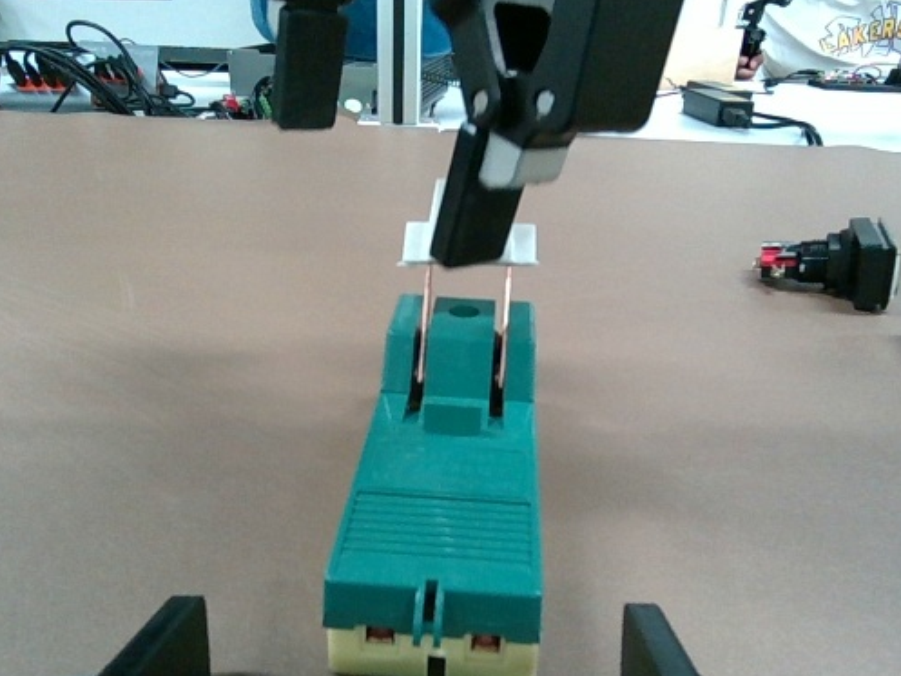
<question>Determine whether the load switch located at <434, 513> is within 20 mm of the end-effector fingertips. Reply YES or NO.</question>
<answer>NO</answer>
